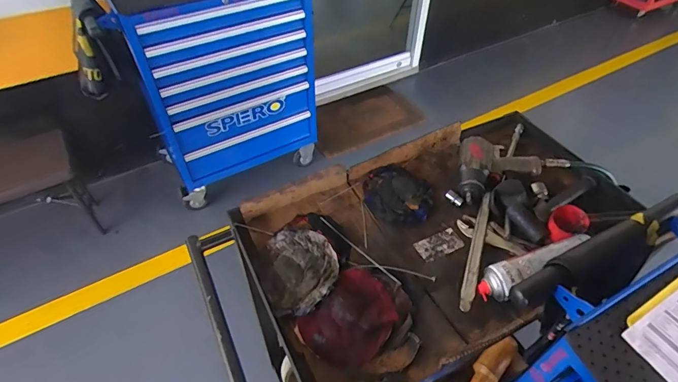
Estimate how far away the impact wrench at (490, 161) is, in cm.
88.9
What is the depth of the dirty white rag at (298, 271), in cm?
75.2
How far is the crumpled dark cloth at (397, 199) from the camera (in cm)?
89.6
